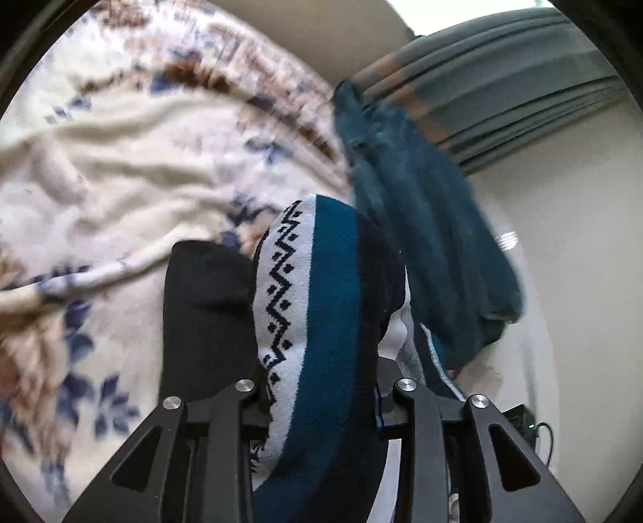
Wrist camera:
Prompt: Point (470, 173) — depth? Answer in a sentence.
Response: The camera sees point (470, 173) at a depth of 1169mm.

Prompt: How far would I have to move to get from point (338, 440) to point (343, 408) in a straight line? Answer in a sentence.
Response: A string stretched from point (338, 440) to point (343, 408) would measure 12mm.

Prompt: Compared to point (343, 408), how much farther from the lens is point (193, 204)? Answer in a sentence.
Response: The depth of point (193, 204) exceeds that of point (343, 408) by 155mm.

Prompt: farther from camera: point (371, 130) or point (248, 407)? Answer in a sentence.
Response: Checking point (371, 130) against point (248, 407), the farther from the camera turns out to be point (371, 130).

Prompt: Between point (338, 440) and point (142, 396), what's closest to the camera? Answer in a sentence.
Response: In the depth comparison of point (338, 440) and point (142, 396), the closer one is point (338, 440).

